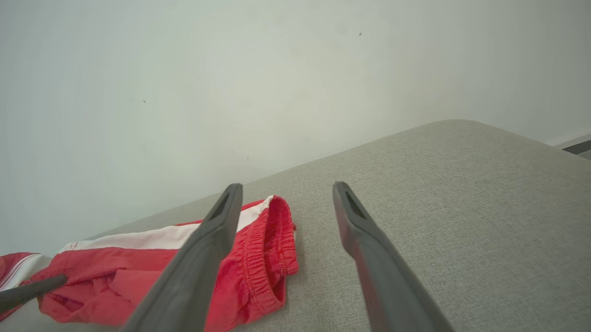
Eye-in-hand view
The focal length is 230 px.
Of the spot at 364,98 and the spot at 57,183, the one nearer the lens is the spot at 364,98.
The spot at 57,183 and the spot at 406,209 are 99.2 cm apart.
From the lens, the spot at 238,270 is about 20.2 cm away.
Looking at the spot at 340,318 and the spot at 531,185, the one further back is the spot at 531,185.
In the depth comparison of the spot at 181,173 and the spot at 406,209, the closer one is the spot at 406,209.
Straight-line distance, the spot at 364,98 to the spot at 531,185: 42.4 cm.
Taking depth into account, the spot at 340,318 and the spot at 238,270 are 9.7 cm apart.
